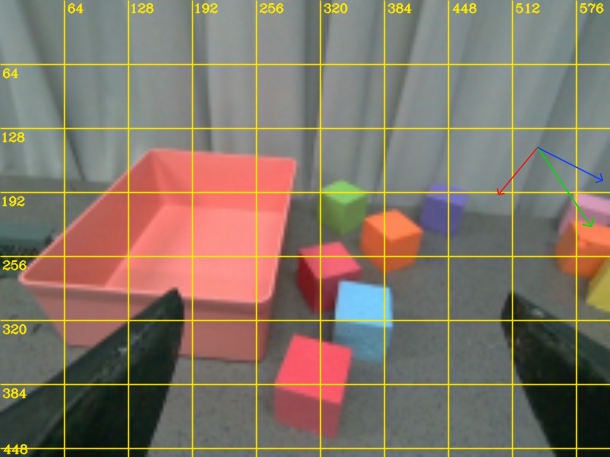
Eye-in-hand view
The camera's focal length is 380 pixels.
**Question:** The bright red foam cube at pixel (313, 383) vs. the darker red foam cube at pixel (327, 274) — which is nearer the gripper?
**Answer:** The bright red foam cube

